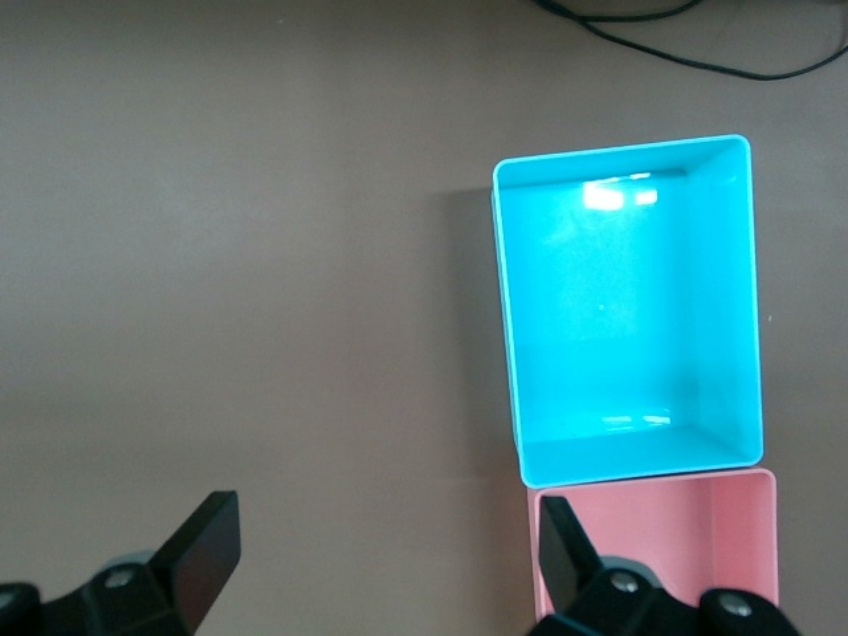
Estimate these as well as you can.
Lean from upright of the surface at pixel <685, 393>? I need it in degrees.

About 90°

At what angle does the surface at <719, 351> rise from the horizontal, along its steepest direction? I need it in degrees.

About 87°

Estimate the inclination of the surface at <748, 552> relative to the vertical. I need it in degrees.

About 4°

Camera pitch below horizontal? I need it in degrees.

About 85°

